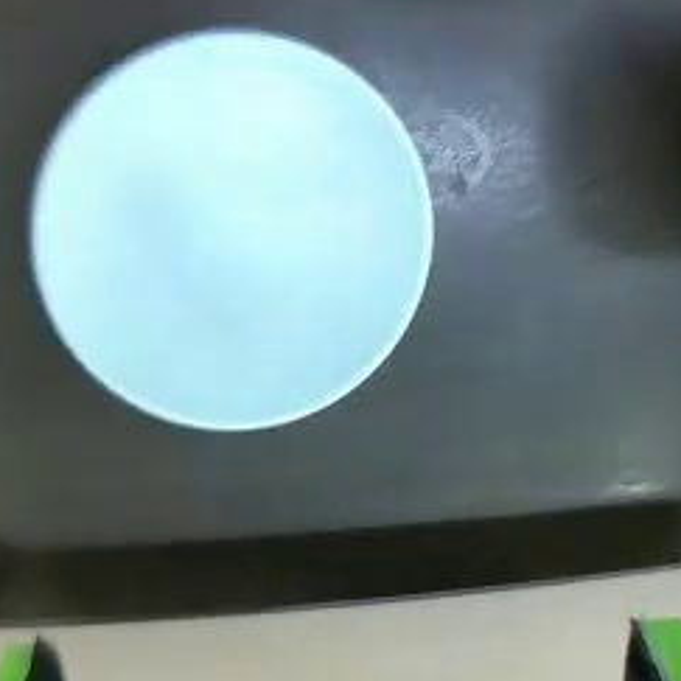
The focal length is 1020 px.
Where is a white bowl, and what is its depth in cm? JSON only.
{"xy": [231, 219], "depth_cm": 29.3}
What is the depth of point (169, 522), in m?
0.36
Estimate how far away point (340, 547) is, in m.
0.37
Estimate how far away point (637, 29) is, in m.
0.35
